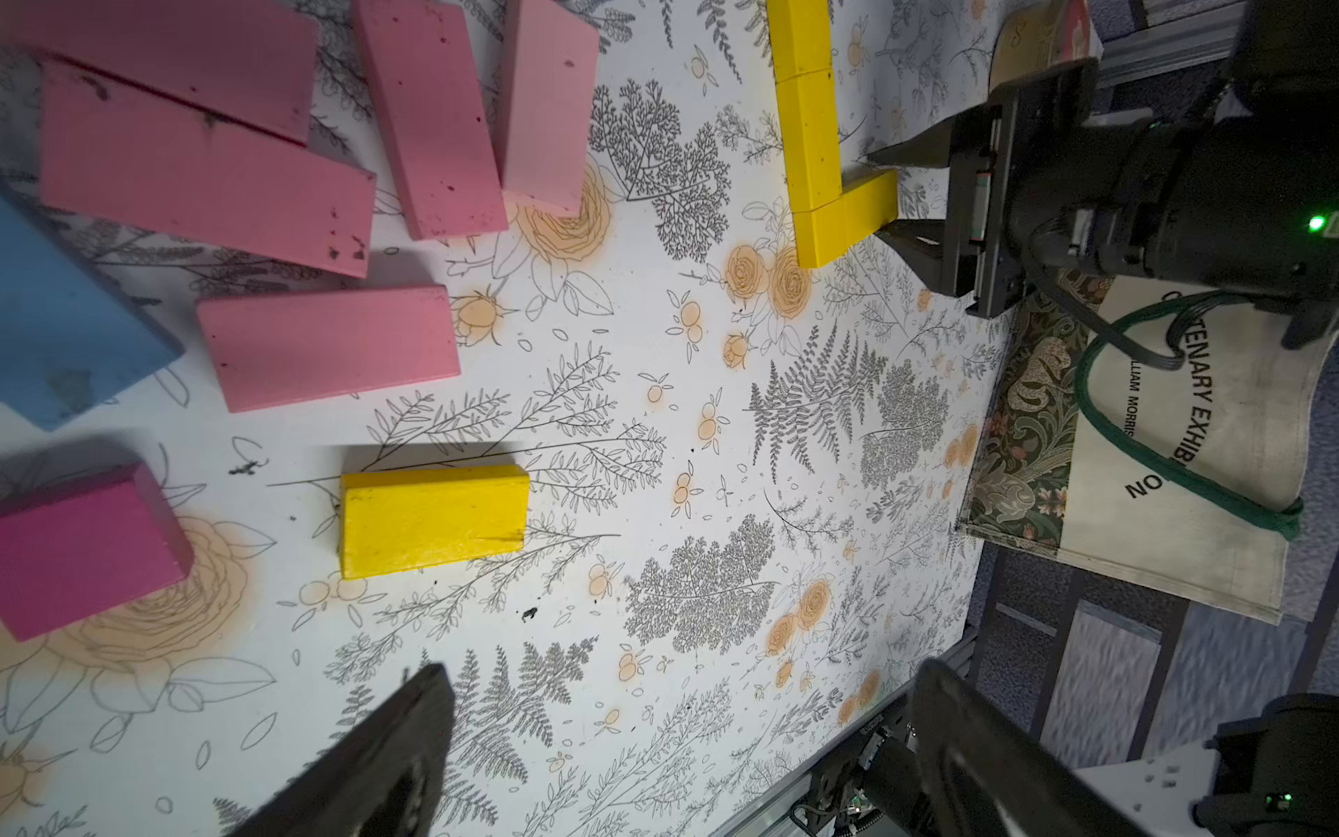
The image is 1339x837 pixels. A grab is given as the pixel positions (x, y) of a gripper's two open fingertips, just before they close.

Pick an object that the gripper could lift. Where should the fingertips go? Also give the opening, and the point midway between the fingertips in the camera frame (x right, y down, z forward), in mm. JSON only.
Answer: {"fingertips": [[433, 580], [442, 435]], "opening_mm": 54, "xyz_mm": [-89, 33, 176]}

